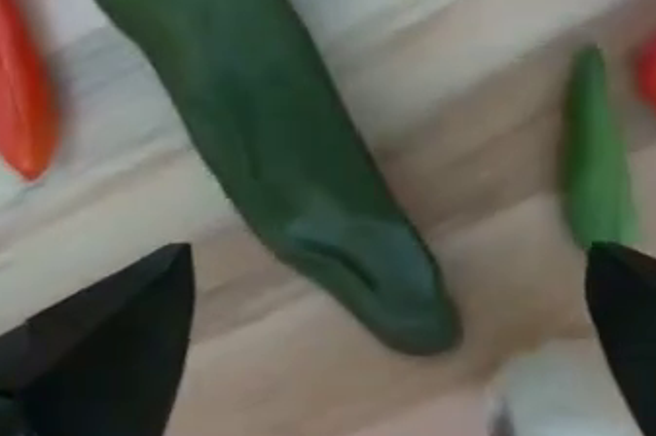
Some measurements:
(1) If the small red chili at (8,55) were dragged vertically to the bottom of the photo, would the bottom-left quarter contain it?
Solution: yes
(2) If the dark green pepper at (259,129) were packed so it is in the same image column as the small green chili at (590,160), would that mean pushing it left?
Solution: no
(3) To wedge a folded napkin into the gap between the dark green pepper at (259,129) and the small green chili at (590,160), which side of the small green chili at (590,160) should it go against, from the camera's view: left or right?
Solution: left
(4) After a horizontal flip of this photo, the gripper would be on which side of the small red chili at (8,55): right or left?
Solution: left
